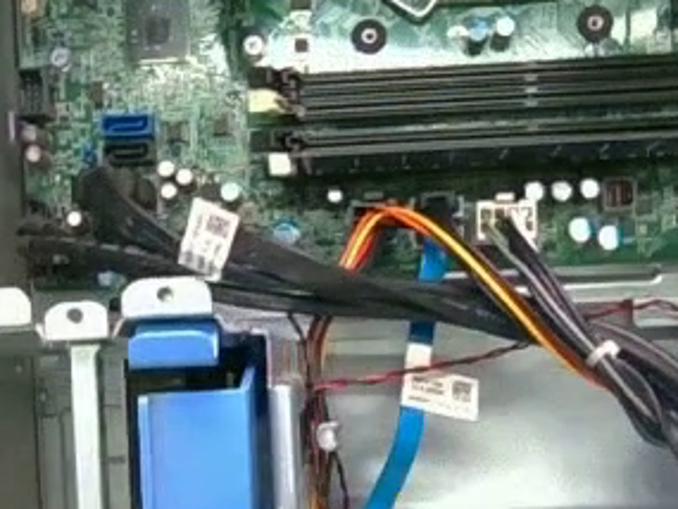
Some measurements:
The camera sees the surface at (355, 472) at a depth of 33.1 cm.
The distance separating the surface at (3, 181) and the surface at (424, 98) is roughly 14.0 cm.
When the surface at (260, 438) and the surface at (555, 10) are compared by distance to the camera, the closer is the surface at (260, 438).
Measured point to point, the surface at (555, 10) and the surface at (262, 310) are 15.0 cm apart.
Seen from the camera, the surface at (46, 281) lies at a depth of 32.3 cm.
